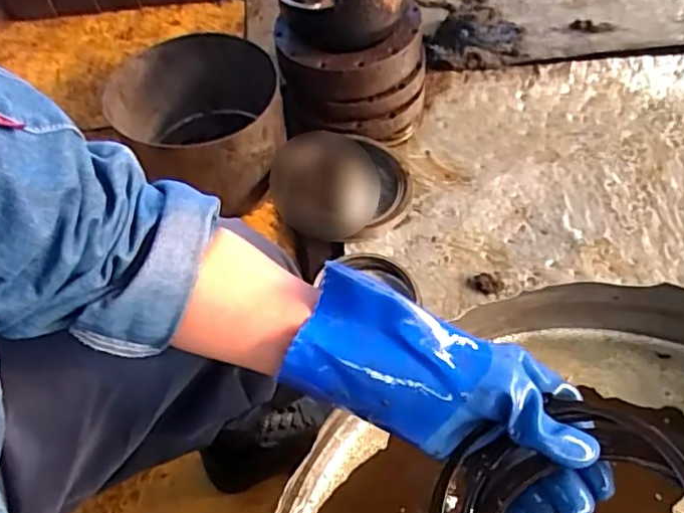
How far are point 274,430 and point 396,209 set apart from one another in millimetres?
404

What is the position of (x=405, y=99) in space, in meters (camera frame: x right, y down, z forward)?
(0.106, -0.252, 1.045)

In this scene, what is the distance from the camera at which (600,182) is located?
104.1 cm

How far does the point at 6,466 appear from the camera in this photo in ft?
1.474

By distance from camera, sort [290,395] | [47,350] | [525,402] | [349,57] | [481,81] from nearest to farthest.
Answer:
[525,402] < [47,350] < [290,395] < [349,57] < [481,81]

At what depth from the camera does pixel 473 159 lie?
3.476 ft

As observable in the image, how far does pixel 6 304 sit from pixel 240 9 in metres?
1.170

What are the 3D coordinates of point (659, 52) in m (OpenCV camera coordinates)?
(0.589, -0.367, 1.167)

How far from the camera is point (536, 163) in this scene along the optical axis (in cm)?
107.0

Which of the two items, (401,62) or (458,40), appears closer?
(401,62)

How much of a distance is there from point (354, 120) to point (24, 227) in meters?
0.800

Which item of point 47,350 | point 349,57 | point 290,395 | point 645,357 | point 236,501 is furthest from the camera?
point 349,57

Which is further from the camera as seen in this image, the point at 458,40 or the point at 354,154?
the point at 458,40

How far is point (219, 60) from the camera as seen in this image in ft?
3.599

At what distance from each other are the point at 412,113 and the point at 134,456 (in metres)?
0.762

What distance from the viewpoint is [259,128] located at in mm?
942

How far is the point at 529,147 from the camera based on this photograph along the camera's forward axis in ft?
3.568

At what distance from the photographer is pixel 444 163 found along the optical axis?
1.051m

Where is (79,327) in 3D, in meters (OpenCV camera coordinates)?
(-0.160, 0.046, 0.371)

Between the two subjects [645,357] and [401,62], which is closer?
[645,357]

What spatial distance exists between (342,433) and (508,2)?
1.128 m

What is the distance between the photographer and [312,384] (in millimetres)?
370

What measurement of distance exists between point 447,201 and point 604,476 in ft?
2.277
